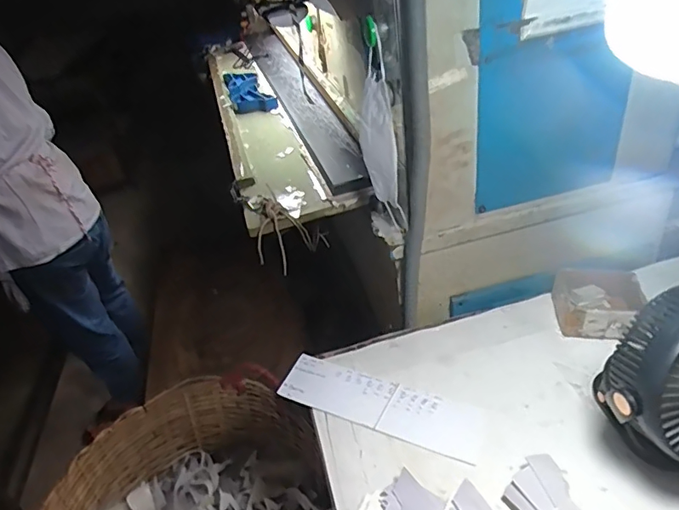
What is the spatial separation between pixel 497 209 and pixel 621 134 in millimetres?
226

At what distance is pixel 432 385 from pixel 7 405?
4.731ft

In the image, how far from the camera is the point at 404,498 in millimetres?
628

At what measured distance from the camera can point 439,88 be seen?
69.7 cm

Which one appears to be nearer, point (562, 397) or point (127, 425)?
point (562, 397)

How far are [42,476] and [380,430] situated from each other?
1514 millimetres

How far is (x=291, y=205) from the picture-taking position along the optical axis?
3.069 feet

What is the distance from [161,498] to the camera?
1.164m

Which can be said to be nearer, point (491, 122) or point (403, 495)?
point (403, 495)

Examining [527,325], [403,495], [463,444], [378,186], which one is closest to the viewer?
[403,495]

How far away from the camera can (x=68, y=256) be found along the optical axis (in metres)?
1.318

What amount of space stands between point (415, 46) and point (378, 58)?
3.21 inches

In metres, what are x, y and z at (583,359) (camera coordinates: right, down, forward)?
(0.384, 0.165, 0.810)

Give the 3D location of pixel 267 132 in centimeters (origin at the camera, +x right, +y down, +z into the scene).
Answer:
(-18.1, -30.8, 124.7)

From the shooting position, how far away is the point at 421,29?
628 mm

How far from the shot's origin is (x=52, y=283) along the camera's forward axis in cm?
131.4

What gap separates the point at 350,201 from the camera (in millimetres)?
898

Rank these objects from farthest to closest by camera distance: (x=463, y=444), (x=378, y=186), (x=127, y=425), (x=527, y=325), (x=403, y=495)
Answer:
(x=127, y=425) > (x=527, y=325) > (x=378, y=186) > (x=463, y=444) > (x=403, y=495)

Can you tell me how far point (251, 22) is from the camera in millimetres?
2571

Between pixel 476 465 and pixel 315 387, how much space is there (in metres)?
0.266

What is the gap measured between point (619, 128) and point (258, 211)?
0.616 m

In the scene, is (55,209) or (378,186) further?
(55,209)

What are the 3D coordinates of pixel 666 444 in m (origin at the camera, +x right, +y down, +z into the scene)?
(0.346, 0.201, 0.549)
